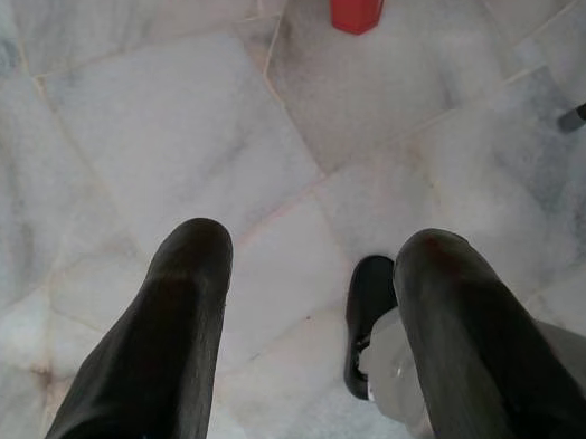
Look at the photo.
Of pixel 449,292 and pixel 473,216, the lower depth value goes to pixel 449,292.
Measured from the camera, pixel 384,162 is 64.0 centimetres away.
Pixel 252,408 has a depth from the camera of 63.4 centimetres.
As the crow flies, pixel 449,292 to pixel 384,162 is 57.6 centimetres.
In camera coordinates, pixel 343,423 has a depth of 62.6 centimetres.
